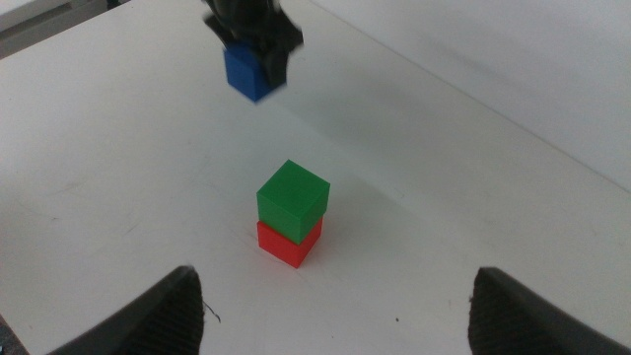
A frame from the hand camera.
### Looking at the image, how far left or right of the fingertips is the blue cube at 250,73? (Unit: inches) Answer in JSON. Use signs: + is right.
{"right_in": -2.9}

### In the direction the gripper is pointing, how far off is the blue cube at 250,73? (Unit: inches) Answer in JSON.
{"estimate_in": 14.4}

